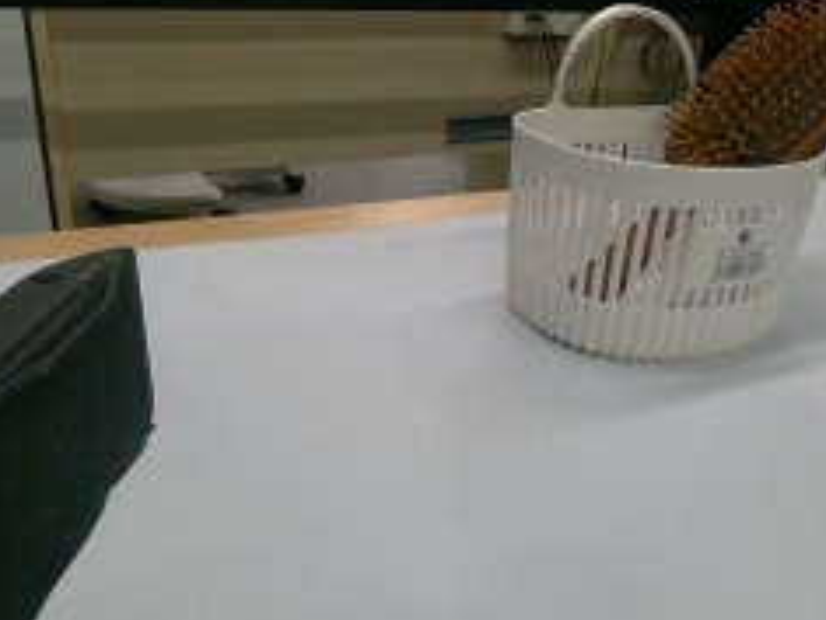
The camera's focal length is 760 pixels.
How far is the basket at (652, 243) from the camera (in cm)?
36.1
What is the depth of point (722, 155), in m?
0.393
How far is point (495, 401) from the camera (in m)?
0.333
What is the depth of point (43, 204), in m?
1.375
